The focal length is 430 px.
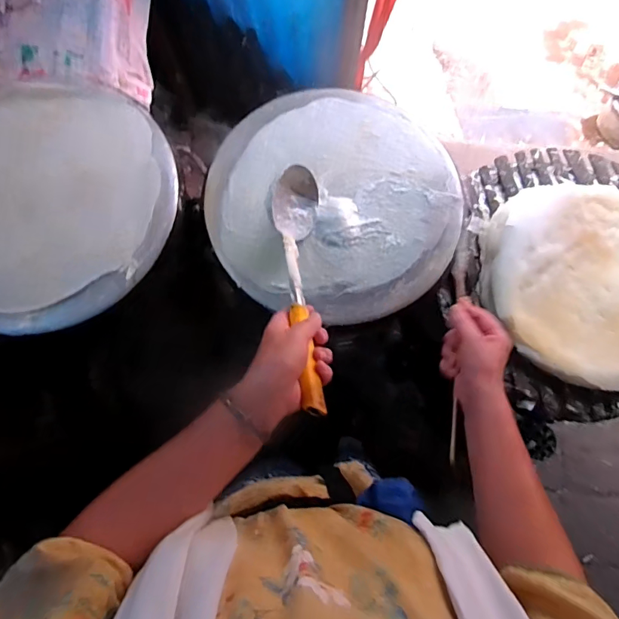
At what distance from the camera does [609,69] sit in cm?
206.7

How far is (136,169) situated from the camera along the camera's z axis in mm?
596

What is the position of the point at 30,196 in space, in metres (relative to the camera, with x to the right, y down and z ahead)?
(-0.380, -0.154, 0.587)

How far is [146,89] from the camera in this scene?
86.0 centimetres

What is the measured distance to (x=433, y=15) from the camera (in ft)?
6.676

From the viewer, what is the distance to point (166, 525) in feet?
1.125

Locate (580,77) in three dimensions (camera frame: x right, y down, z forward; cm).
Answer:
(129.9, -111.3, 206.1)

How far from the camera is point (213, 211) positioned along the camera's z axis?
641mm

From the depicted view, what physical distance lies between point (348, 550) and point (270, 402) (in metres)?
0.133

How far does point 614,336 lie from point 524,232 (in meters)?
0.230

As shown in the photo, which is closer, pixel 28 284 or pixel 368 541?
pixel 368 541

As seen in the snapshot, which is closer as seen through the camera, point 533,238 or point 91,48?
point 533,238

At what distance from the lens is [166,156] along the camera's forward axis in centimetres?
61.2

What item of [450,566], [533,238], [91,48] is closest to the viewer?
[450,566]

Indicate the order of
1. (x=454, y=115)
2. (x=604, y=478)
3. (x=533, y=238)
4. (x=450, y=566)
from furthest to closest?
(x=454, y=115), (x=604, y=478), (x=533, y=238), (x=450, y=566)

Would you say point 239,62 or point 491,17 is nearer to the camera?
point 239,62

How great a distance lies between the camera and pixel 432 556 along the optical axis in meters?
0.328

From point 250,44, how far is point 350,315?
104.2 cm

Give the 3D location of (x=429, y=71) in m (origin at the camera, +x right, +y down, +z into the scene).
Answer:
(0.536, -1.063, 1.924)

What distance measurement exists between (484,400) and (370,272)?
232 mm

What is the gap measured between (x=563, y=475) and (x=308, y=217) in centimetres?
136.0

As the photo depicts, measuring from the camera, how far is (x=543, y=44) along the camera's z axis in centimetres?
212.8

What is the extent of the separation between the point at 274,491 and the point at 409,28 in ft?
7.135
